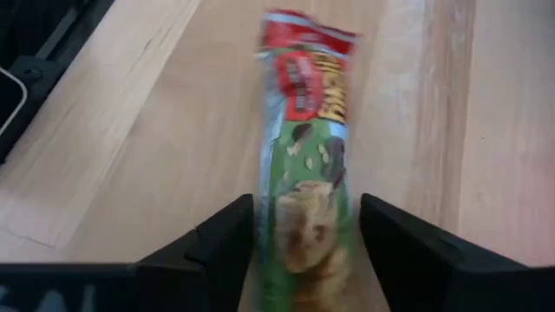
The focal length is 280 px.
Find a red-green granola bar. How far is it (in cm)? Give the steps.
Location: (304, 165)
Opposite edges: (261, 160), (344, 161)
Size in the image = sqrt((344 - 261)**2 + (161 - 160)**2) = 83 px
True size ~ 2.9 cm
Distance = focal length * true size / size in the image = 280 * 2.9 / 83 = 9.8 cm
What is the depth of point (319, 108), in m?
0.097
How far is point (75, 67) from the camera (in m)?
0.115
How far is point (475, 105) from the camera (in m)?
0.113
